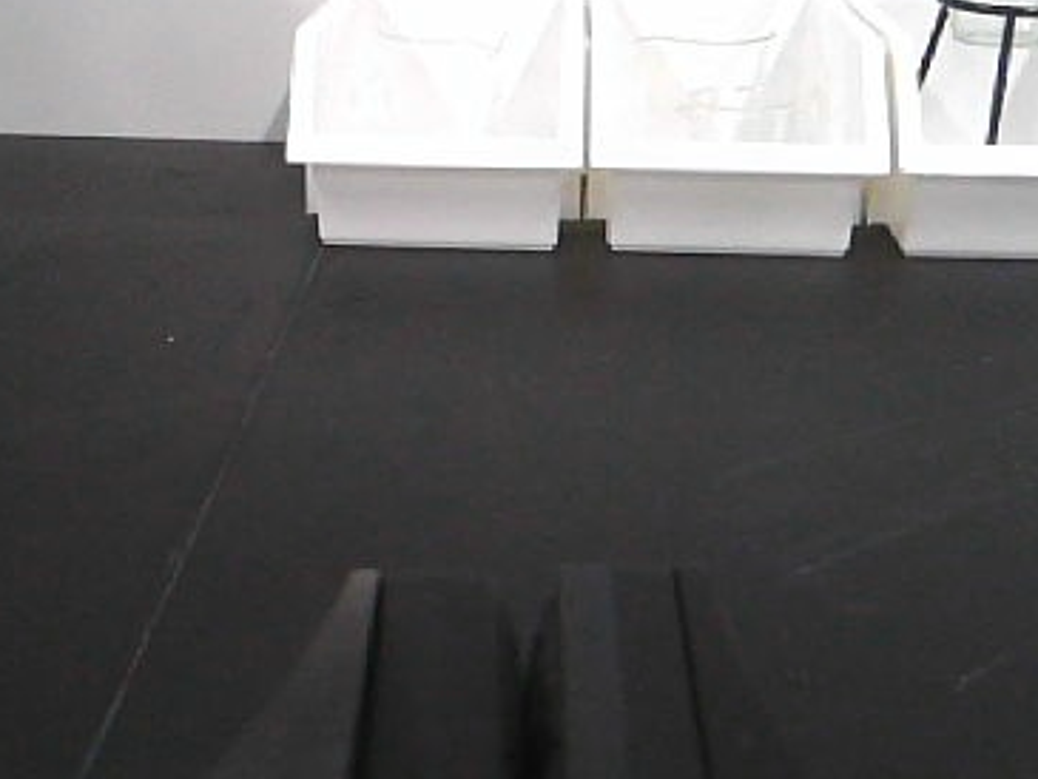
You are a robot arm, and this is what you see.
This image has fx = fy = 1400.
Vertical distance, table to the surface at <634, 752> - 20.0 cm
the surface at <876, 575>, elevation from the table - 0.0 cm
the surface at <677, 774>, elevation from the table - 20.0 cm
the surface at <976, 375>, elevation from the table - 0.0 cm
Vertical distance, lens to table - 26.1 cm
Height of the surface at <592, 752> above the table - 20.0 cm
